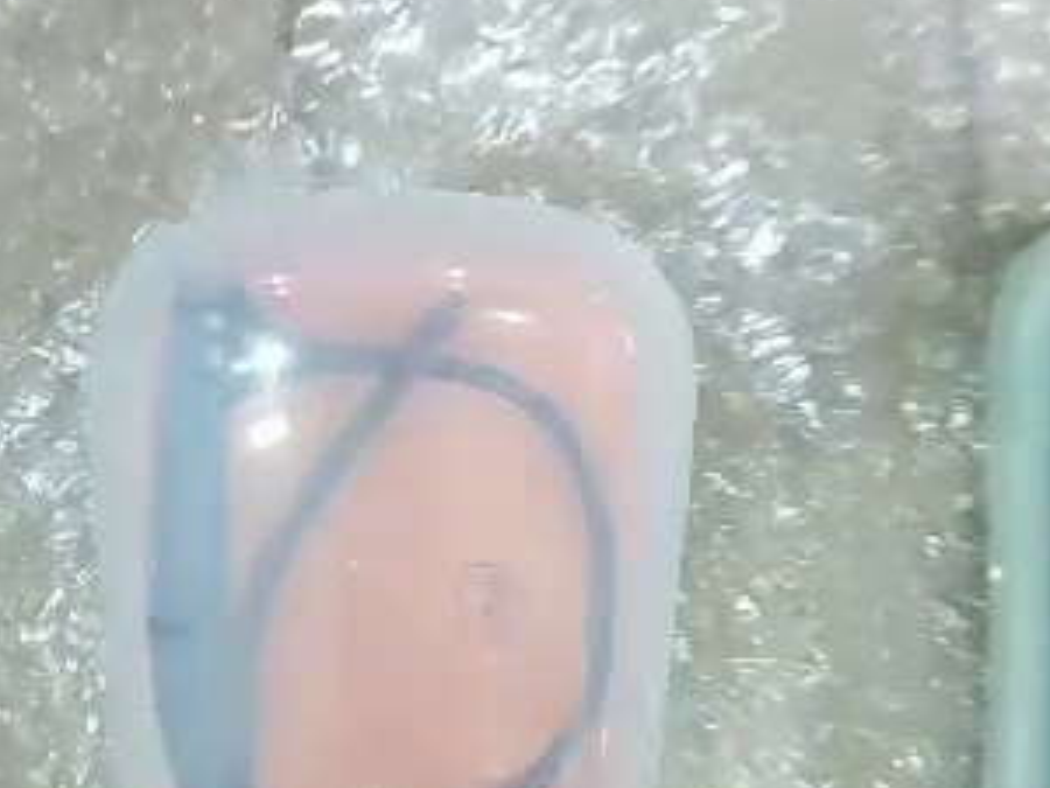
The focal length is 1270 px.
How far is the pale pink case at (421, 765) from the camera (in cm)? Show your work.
Actual size ~ 6.0 cm
Opposite edges: (116, 782), (658, 753)
Size in pixels = sqrt((658 - 116)**2 + (782 - 753)**2) = 543 px
Depth = focal length * actual size / size in pixels = 1270 * 6.0 / 543 = 14.0 cm
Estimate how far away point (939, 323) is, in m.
0.175
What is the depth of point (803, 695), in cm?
19.6
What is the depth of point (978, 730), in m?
0.199
